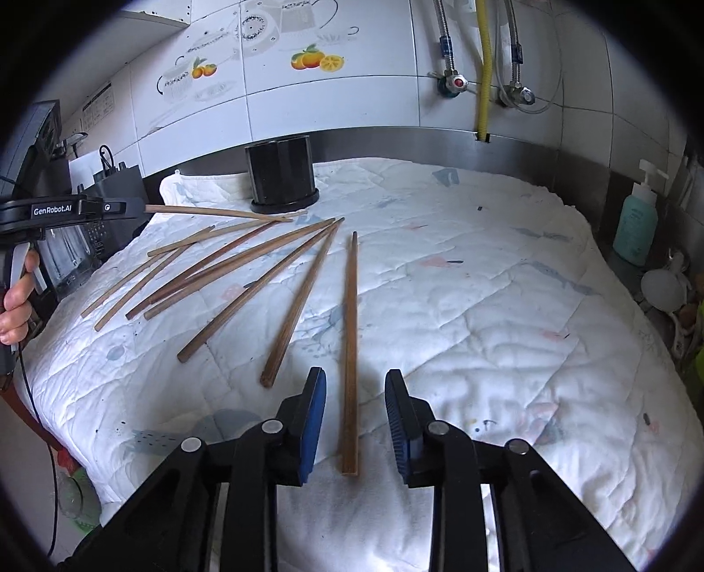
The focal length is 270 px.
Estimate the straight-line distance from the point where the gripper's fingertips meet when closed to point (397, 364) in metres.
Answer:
0.028

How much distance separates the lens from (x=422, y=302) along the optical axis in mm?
185

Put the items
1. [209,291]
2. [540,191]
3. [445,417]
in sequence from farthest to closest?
[540,191], [209,291], [445,417]

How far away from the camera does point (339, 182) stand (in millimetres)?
456

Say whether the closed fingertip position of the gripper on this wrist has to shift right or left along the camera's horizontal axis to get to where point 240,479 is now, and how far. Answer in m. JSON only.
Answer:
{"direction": "left", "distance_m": 0.028}

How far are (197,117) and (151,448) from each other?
0.610 meters

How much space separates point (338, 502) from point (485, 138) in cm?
56.3

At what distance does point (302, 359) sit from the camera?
6.04 inches

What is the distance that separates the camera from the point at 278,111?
0.410m

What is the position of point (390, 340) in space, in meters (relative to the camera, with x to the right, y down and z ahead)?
(0.022, 0.022, 0.159)

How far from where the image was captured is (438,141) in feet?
1.341

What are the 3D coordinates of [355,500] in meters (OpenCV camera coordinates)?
(0.001, 0.081, 0.089)

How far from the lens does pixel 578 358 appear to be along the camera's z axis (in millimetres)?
129

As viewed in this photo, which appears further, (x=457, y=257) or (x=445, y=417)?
(x=457, y=257)

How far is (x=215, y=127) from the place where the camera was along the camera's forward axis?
42.3cm

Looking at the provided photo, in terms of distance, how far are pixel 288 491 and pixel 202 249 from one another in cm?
30.5

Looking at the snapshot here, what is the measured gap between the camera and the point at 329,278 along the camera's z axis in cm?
22.0

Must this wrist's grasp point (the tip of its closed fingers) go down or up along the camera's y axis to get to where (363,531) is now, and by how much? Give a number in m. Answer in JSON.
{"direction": "down", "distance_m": 0.053}

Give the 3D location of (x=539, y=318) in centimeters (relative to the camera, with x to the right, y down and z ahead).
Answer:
(13.5, 1.1, 16.2)

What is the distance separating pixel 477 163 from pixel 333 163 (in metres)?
0.272

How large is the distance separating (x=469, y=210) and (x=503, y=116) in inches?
10.75

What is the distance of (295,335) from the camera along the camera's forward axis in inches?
6.75

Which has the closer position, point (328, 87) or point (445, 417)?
point (445, 417)

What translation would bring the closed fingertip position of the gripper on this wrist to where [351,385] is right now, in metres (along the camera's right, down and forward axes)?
(-0.002, 0.005, 0.004)

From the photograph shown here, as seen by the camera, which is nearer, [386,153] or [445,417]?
[445,417]

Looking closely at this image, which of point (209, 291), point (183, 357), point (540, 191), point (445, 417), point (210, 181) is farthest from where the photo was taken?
point (210, 181)

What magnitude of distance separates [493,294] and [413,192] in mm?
278
